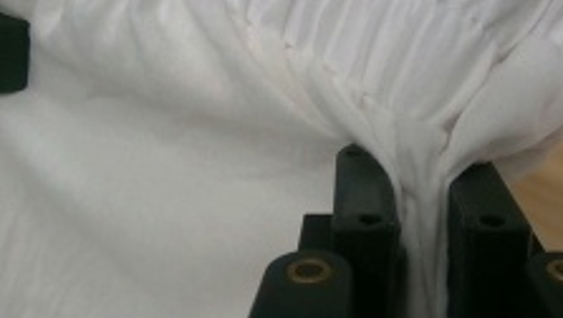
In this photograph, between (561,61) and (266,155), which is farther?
(266,155)

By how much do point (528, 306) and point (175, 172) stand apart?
0.094m

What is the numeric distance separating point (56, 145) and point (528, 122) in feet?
0.413

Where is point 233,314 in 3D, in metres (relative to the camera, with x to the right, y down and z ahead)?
(-0.011, 0.036, 0.130)

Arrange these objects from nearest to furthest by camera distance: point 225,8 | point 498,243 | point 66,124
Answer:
point 498,243, point 225,8, point 66,124

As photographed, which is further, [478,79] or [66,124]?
[66,124]

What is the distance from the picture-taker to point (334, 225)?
7.7cm

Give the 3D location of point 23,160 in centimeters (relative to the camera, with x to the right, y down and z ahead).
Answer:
(-7.0, 0.0, 16.2)

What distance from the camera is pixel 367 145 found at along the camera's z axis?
0.323 ft

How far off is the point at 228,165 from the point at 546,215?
22.1 cm

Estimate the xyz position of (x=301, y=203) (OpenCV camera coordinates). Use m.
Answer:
(0.005, 0.010, 0.125)

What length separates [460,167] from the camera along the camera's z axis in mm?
90

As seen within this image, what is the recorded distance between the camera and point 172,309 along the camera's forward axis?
0.139 metres

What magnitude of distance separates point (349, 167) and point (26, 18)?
0.111 meters

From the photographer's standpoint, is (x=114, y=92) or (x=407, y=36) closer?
(x=407, y=36)

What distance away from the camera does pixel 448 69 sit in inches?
3.72

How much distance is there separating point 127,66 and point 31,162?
0.045 m

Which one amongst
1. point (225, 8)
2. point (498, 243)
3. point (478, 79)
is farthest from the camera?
point (225, 8)

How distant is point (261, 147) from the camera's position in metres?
0.125

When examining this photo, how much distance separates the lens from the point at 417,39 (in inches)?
3.84

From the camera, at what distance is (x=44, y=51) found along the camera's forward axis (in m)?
0.155

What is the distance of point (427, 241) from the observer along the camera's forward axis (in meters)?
0.089

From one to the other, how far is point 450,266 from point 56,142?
0.391 ft
